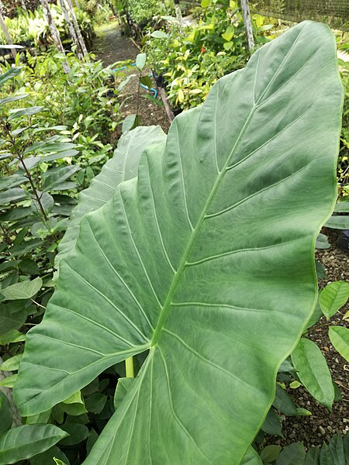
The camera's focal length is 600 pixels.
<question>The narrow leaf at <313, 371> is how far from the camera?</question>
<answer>around 1.280m</answer>
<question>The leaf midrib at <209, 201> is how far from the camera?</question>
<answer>around 1.109m</answer>
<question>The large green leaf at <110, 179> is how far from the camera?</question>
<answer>around 1.573m</answer>
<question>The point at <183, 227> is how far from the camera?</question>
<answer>around 1.151m</answer>
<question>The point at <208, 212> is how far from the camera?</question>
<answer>around 1.110m</answer>
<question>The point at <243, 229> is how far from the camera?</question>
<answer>around 1.058m</answer>
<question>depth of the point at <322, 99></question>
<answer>around 1.000m</answer>
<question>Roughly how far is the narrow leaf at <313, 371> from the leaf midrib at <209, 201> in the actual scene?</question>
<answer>around 0.457m</answer>
